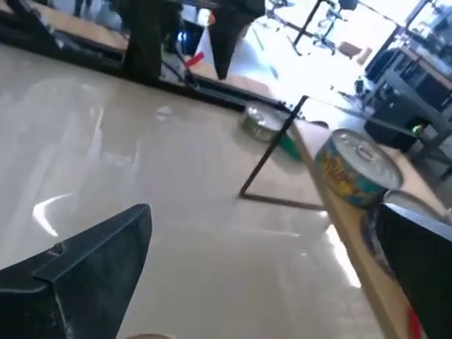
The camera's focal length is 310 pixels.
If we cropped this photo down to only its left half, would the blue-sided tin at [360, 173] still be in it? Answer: No.
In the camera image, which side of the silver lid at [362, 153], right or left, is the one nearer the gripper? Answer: Left.
